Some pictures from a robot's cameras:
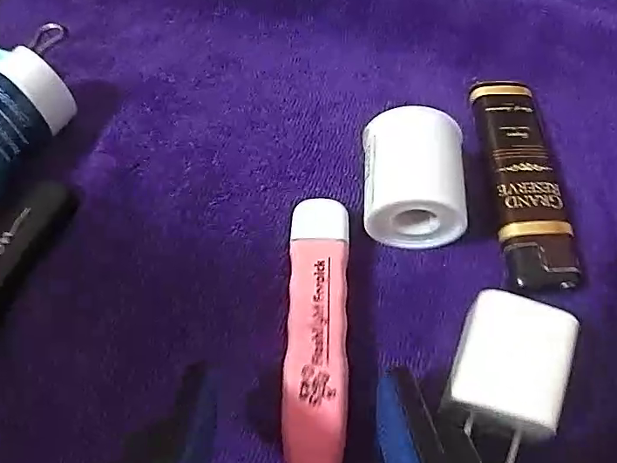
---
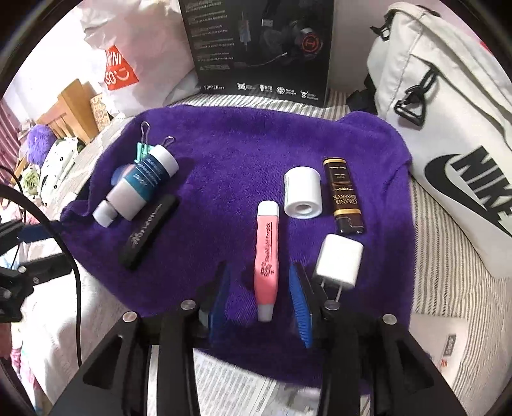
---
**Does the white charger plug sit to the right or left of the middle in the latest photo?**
Right.

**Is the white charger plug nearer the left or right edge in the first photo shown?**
Right.

